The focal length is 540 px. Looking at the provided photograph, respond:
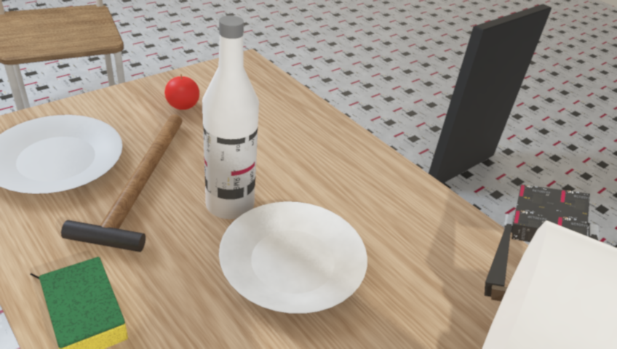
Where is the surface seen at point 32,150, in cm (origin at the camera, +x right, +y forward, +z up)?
(-45.7, 89.4, 3.9)

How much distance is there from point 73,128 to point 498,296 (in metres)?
0.74

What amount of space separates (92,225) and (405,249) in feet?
1.48

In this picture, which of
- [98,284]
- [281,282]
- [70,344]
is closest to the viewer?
[70,344]

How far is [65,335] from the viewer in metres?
0.60

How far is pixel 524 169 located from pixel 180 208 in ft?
6.68

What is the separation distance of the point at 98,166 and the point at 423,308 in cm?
54.8

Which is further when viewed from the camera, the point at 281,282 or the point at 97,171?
the point at 97,171

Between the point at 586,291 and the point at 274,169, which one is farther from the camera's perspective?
the point at 274,169

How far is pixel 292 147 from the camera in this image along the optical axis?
97.8 cm

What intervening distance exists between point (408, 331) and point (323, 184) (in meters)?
0.30

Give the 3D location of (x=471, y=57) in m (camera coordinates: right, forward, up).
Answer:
(0.578, 1.920, 0.418)

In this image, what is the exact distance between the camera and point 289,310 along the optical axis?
0.68m

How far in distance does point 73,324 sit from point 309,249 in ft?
1.06

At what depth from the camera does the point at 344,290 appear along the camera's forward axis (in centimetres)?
71.4

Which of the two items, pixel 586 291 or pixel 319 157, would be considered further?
pixel 319 157

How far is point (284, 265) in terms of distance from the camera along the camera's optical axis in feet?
2.48

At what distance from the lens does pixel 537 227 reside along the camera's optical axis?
68.4cm

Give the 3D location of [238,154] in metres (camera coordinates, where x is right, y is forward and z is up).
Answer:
(-0.097, 0.746, 0.028)

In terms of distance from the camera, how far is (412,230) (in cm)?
84.0

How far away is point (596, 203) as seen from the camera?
2342mm

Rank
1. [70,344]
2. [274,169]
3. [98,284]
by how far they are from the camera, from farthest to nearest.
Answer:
[274,169], [98,284], [70,344]

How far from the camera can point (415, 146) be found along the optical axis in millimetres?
2541
